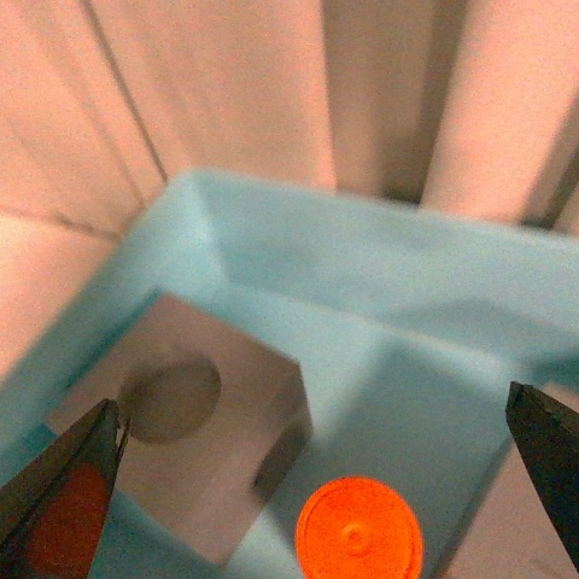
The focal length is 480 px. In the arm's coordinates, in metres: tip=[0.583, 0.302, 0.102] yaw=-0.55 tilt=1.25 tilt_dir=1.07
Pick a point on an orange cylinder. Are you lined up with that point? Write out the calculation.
Orange cylinder: pixel (361, 532)
Going straight down, the gripper lands at: (314, 536)
Offset right in the image ≈ 0.017 m
Offset up in the image ≈ 0.001 m
Image right, in the arm's axes = (cos(yaw), sin(yaw)) = (cos(-0.55), sin(-0.55)) = (0.853, -0.523)
Image up, in the arm's axes = (-sin(yaw), cos(yaw)) = (0.523, 0.853)
Move = offset right × image right + offset up × image up = 0.017 × (0.853, -0.523) + 0.001 × (0.523, 0.853) = (0.015, -0.008) m
Goal = tip + move = (0.583, 0.302) + (0.015, -0.008) = (0.598, 0.294) m
Distance to move = √(0.015² + (-0.008)²) = 0.017 m
Lined up (within 0.02 m)? 0.017 < 0.02, so yes
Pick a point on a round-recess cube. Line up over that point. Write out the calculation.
Round-recess cube: pixel (180, 422)
Going straight down, the gripper lands at: (314, 536)
Offset right in the image ≈ -0.056 m
Offset up in the image ≈ 0.049 m
Image right, in the arm's axes = (cos(yaw), sin(yaw)) = (cos(-0.55), sin(-0.55)) = (0.853, -0.523)
Image up, in the arm's axes = (-sin(yaw), cos(yaw)) = (0.523, 0.853)
Move = offset right × image right + offset up × image up = -0.056 × (0.853, -0.523) + 0.049 × (0.523, 0.853) = (-0.022, 0.071) m
Goal = tip + move = (0.583, 0.302) + (-0.022, 0.071) = (0.561, 0.373) m
Distance to move = √((-0.022)² + 0.071²) = 0.074 m
Lined up before moving (within 0.02 m)? 0.074 ≥ 0.02, so no
